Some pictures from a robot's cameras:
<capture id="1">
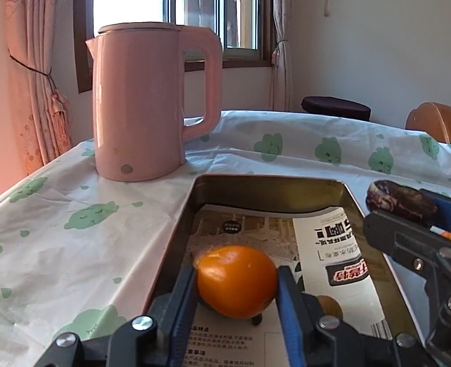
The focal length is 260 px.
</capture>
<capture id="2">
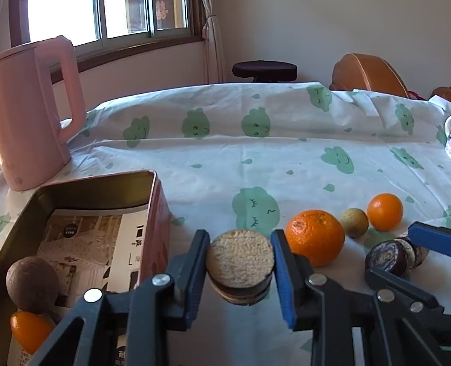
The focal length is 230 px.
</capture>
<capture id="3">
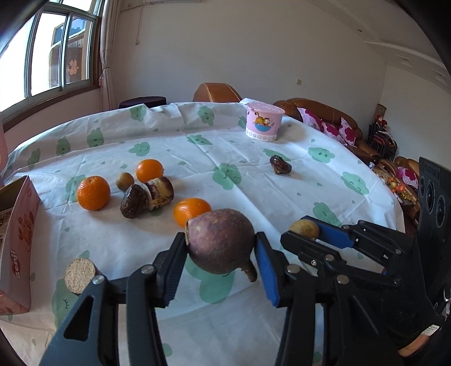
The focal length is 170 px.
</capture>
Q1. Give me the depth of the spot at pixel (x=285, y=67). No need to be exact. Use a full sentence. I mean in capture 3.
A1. Relative to the camera, the spot at pixel (x=285, y=67) sits at a depth of 81 in.

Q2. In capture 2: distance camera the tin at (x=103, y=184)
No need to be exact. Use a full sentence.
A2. Relative to the camera, the tin at (x=103, y=184) sits at a depth of 8 in.

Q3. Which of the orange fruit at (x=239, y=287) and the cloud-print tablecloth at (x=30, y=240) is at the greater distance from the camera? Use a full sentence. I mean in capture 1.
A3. Of the orange fruit at (x=239, y=287) and the cloud-print tablecloth at (x=30, y=240), the one sitting further away is the cloud-print tablecloth.

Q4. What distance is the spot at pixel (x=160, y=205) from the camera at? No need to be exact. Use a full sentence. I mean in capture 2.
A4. As far as I can tell, the spot at pixel (x=160, y=205) is 7 in from the camera.

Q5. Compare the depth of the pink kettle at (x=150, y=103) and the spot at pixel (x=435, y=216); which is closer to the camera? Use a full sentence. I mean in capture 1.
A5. Out of the pink kettle at (x=150, y=103) and the spot at pixel (x=435, y=216), closest to the camera is the spot at pixel (x=435, y=216).

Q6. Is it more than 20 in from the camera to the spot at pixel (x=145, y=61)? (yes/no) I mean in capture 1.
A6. no

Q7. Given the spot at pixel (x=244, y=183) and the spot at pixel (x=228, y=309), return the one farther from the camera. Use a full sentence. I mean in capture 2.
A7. Depth comparison of the spot at pixel (x=244, y=183) and the spot at pixel (x=228, y=309): the farther is the spot at pixel (x=244, y=183).

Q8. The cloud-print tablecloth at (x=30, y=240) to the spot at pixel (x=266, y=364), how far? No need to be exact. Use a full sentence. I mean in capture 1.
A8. The direct distance between the cloud-print tablecloth at (x=30, y=240) and the spot at pixel (x=266, y=364) works out to 10 in.

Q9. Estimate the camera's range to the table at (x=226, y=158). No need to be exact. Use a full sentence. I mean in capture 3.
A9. The camera is separated from the table at (x=226, y=158) by 12 in.

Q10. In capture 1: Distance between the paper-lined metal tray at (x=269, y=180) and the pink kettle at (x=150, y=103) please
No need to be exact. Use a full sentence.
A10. The actual distance between the paper-lined metal tray at (x=269, y=180) and the pink kettle at (x=150, y=103) is close to 7 in.

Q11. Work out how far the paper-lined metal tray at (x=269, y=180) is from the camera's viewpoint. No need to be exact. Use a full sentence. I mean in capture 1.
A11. The estimated depth of the paper-lined metal tray at (x=269, y=180) from the camera is 10 in.

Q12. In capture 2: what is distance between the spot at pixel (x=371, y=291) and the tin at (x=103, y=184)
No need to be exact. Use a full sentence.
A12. The actual distance between the spot at pixel (x=371, y=291) and the tin at (x=103, y=184) is close to 10 in.

